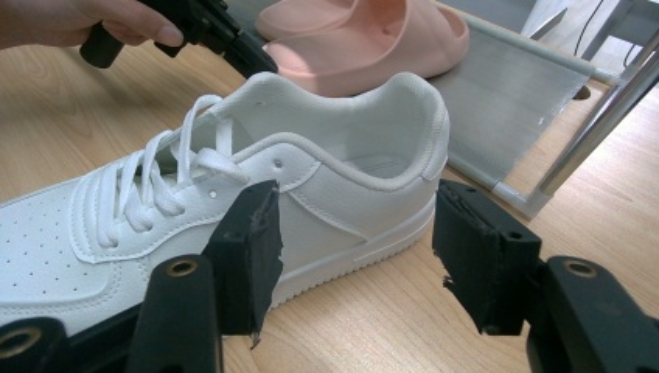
Give me the range from the camera to pixel (355, 271). approximately 218 millimeters
Can you tell how far pixel (104, 137) is from the camera? approximately 284 millimeters
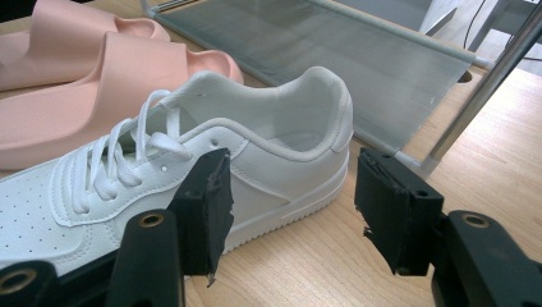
Give me the range from the camera to pixel (509, 13). approximately 1321 millimeters
Can you tell how far pixel (81, 155) is from the camera? approximately 170 millimeters
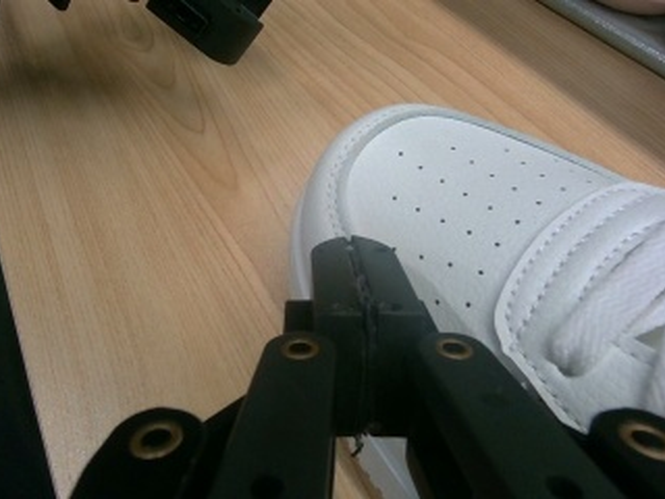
Give me the range from the camera to pixel (420, 342). approximately 75 millimeters
Can you tell how far pixel (28, 82) is from the camera? approximately 234 millimeters
